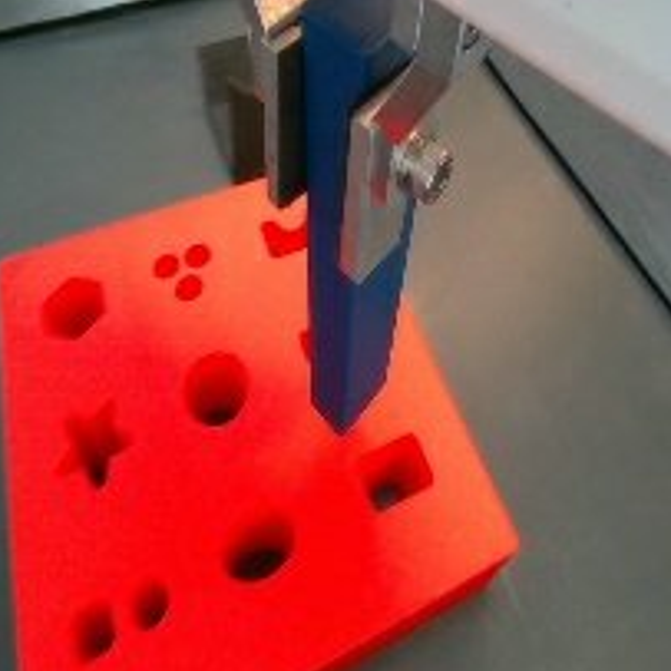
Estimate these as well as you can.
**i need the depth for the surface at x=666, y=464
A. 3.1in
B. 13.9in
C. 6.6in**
B

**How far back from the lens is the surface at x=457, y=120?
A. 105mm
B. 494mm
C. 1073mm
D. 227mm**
B

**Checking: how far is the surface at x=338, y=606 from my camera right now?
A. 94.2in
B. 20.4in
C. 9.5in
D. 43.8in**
C

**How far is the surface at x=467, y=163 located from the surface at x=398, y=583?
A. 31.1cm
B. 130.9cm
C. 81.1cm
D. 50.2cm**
A

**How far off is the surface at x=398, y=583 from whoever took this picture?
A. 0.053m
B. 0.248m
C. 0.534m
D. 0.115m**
B

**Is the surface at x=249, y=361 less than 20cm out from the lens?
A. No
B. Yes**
A

